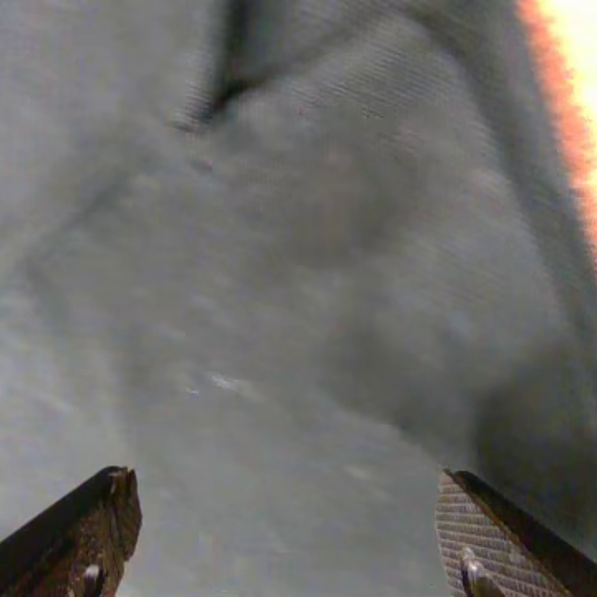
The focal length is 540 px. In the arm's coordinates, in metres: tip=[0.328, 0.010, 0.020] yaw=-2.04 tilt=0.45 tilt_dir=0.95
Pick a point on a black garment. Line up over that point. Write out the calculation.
Black garment: at (171, 239)
Spot straight below the gripper: (347, 406)
Error right in the image ≈ -0.046 m
Error up in the image ≈ 0.033 m
Image right, in the arm's axes = (cos(yaw), sin(yaw)) = (cos(-2.04), sin(-2.04)) = (-0.452, -0.892)
Image up, in the arm's axes = (-sin(yaw), cos(yaw)) = (0.892, -0.452)
Move = error right × image right + error up × image up = -0.046 × (-0.452, -0.892) + 0.033 × (0.892, -0.452) = (0.050, 0.026) m
Target = tip + move = (0.328, 0.010) + (0.050, 0.026) = (0.378, 0.036) m
Length of the move = √(0.050² + 0.026²) = 0.056 m
Lined up before the move (within 0.02 m)? 0.056 ≥ 0.02, so no
